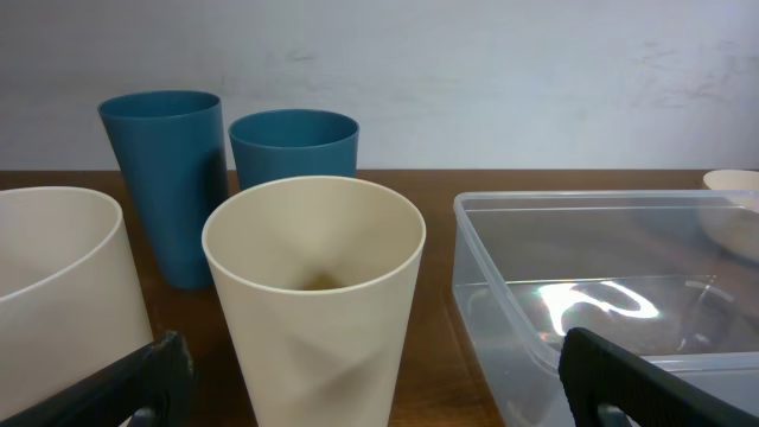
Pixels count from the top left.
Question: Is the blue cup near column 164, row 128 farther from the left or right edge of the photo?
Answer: right

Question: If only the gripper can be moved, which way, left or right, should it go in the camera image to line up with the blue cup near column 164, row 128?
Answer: left

